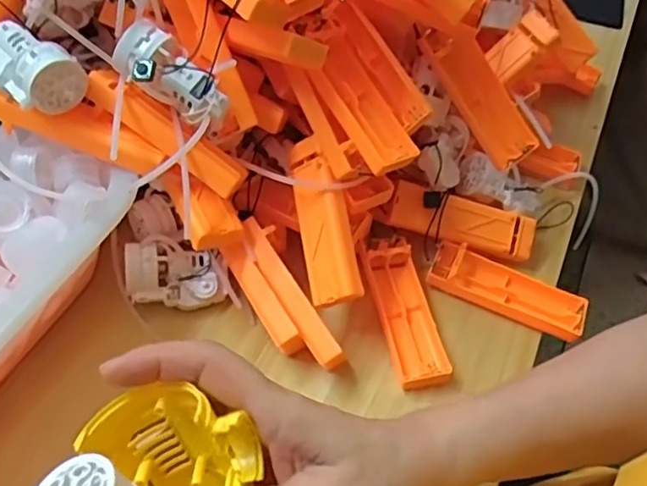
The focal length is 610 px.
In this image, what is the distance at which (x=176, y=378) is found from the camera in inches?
9.96

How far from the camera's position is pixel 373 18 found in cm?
40.7

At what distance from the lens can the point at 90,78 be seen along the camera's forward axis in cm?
36.7

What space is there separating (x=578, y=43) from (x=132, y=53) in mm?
391

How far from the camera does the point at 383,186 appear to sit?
40.8 centimetres

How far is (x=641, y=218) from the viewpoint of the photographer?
1.335 metres

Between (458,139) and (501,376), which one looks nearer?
(501,376)

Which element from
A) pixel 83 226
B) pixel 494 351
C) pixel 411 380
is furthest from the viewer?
pixel 494 351

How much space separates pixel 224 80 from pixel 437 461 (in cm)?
23.7

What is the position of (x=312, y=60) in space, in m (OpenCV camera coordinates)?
(-0.006, -0.105, 0.352)

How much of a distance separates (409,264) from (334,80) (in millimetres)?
140

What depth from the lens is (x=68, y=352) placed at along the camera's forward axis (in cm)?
38.0

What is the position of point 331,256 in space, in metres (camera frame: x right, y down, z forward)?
(0.005, 0.008, 0.378)

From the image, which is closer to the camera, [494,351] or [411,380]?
[411,380]

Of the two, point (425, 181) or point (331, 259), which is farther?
point (425, 181)

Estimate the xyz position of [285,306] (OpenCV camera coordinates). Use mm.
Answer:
(-24, 39, 385)

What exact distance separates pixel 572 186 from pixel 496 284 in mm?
138

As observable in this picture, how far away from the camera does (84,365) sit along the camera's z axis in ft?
1.257

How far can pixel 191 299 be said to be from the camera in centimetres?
40.9

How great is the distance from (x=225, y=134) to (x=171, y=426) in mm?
190

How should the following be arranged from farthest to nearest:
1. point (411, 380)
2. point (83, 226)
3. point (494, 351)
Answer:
point (494, 351)
point (411, 380)
point (83, 226)

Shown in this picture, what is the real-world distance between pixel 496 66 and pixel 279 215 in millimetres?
213

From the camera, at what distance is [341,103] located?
1.228 ft
